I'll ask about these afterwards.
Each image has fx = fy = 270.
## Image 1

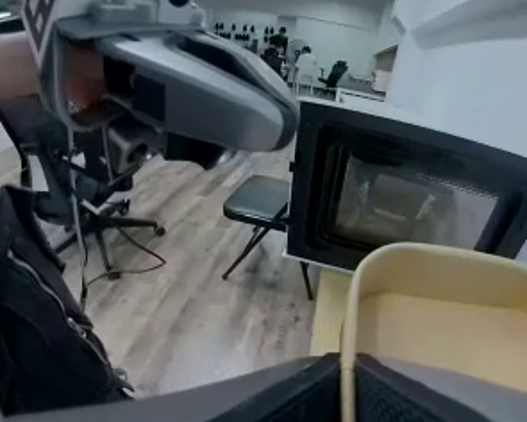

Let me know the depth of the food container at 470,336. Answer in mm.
about 113 mm

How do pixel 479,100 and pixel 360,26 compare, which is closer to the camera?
pixel 479,100

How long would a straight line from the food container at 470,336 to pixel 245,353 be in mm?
about 1085 mm

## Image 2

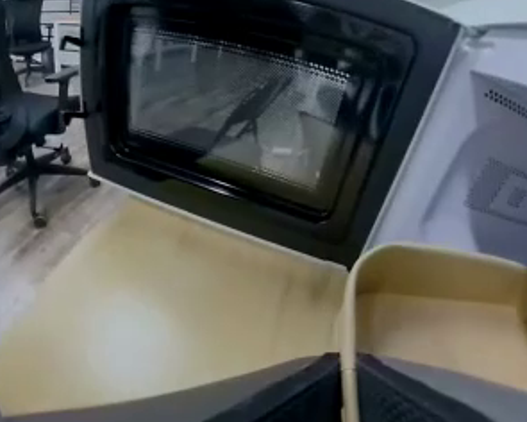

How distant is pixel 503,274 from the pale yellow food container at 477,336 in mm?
about 40 mm

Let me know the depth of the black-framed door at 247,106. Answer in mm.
about 241 mm

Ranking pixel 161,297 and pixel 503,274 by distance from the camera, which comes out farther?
pixel 161,297

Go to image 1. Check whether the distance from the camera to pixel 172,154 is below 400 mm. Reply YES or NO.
YES

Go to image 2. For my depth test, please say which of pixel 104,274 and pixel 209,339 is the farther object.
pixel 104,274

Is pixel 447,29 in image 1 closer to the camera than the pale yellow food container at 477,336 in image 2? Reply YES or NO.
NO

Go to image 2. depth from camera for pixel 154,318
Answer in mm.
about 221 mm

